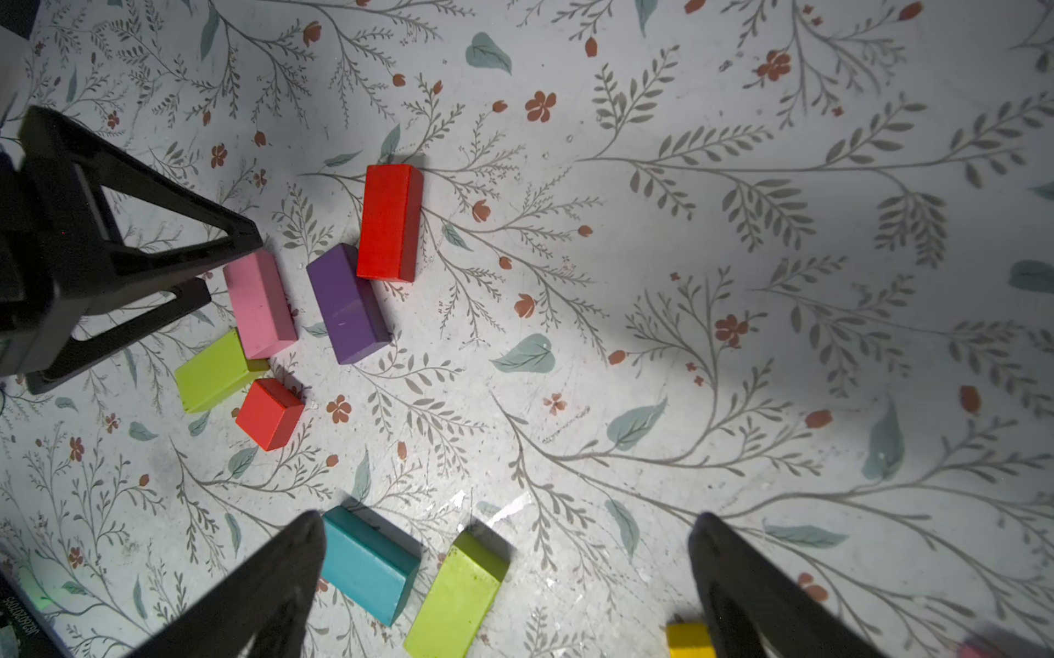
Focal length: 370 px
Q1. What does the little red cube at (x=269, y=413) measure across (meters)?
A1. Roughly 0.034 meters

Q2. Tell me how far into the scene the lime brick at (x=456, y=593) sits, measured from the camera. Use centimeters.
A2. Roughly 18.3 centimeters

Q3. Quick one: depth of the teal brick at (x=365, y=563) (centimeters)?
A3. Roughly 19.8 centimeters

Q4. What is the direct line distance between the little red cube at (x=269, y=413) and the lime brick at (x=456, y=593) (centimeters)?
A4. Roughly 14.5 centimeters

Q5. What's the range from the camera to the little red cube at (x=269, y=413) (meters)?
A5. Roughly 0.222 meters

